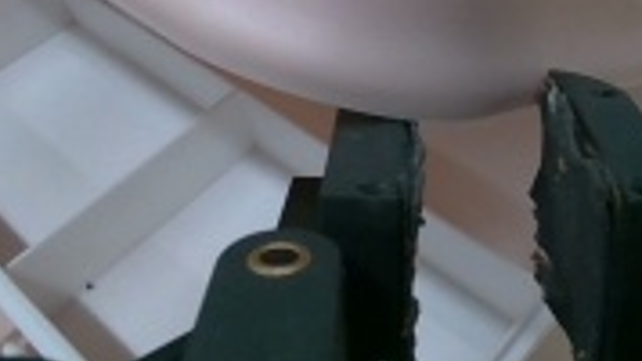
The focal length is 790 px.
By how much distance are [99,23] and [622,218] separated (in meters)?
0.241

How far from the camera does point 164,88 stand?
263 mm

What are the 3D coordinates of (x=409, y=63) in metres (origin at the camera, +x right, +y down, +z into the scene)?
(0.010, -0.014, 0.090)

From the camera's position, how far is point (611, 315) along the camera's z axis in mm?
75

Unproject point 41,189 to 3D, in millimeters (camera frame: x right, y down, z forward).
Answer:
(-82, 2, 246)

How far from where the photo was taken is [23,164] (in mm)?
254

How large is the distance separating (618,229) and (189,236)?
172 mm

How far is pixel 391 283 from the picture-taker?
0.078 m

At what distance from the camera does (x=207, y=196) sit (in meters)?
0.237

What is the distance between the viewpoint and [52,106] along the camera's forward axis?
0.878 ft

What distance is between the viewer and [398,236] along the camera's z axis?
77mm

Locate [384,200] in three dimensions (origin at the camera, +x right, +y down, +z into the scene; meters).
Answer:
(0.006, 0.002, 0.076)

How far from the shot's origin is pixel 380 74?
9.1 centimetres

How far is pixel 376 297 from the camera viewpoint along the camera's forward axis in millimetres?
78
